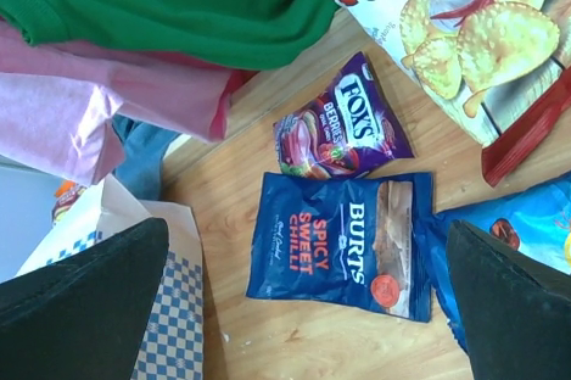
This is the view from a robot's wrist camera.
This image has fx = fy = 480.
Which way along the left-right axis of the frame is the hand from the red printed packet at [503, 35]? Left
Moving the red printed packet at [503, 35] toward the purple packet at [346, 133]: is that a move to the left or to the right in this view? Left
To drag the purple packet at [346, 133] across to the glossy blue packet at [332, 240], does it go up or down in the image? Down
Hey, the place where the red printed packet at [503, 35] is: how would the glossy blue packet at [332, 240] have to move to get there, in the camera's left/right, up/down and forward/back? Right 12.1 centimeters; up 16.6 centimeters; back 12.4 centimeters
